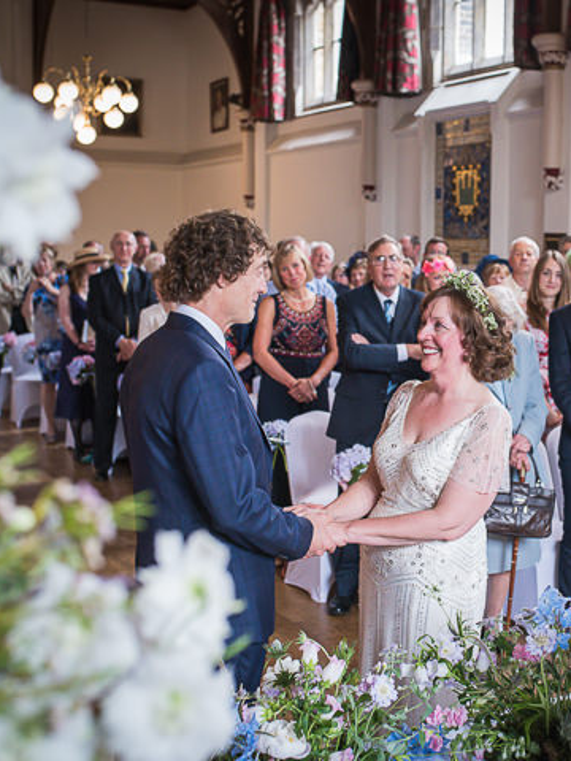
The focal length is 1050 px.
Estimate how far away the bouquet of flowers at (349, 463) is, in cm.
440.2
